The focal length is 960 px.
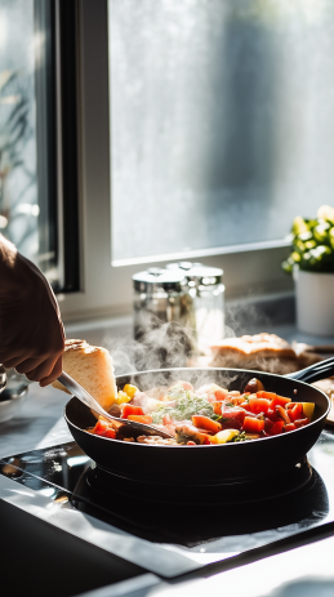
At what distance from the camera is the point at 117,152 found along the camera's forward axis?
204 cm

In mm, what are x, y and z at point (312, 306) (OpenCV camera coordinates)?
(323, 17, 2119)

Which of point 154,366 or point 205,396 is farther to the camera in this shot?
point 154,366

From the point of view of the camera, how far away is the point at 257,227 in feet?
7.61

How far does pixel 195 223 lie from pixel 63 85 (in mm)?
470

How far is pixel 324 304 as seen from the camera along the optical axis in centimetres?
210

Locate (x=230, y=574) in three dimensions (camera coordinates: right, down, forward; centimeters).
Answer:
(6, 27, 94)

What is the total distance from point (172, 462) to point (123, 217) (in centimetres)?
107

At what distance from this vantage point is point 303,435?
3.67 ft

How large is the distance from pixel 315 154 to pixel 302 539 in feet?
5.05

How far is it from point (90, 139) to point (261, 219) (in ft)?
1.83

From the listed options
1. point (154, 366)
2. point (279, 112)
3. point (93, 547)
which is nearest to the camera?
point (93, 547)

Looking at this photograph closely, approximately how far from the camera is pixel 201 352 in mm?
1769

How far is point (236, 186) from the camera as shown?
2266mm

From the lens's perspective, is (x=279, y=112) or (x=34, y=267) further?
(x=279, y=112)

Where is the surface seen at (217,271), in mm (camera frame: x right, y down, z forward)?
(97, -52, 1846)

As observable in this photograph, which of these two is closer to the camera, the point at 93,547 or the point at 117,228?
the point at 93,547

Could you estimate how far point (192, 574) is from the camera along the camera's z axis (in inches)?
36.8

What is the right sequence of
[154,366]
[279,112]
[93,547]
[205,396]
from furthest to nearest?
[279,112], [154,366], [205,396], [93,547]

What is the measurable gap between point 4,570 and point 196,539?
0.28 metres

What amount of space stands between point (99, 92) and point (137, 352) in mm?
534

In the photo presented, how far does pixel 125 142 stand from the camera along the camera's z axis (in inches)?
80.9

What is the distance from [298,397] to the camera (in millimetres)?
1344
